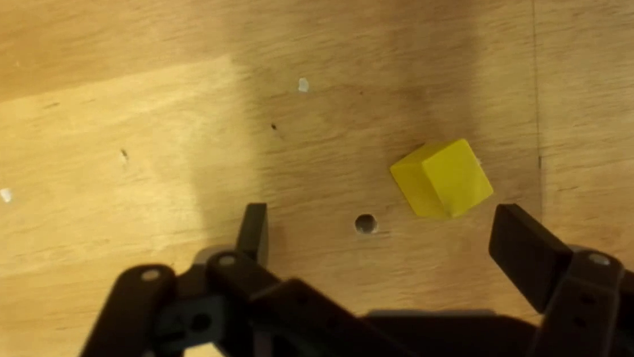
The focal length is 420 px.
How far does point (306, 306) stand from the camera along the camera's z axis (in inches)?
3.49

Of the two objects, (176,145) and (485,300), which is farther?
(485,300)

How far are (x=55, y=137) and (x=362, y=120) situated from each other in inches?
5.20

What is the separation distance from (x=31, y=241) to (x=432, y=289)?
18.9 centimetres

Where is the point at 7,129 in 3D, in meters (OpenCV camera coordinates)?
(-0.132, -0.021, 0.176)

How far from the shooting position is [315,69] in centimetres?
17.4

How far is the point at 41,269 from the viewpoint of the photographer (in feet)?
0.632

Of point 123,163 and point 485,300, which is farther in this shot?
point 485,300

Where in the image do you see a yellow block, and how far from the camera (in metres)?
[449,179], 0.167 metres

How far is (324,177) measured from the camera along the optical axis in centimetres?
18.6

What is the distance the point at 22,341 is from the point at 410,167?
204 mm

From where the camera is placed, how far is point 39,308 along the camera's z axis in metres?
0.198

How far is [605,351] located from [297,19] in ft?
0.480

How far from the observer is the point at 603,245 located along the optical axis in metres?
0.199

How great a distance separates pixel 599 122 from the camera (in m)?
0.184

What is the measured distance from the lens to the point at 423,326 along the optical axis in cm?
9.2

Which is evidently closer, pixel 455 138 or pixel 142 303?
pixel 142 303

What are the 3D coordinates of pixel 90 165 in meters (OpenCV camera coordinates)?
(-0.099, -0.006, 0.181)
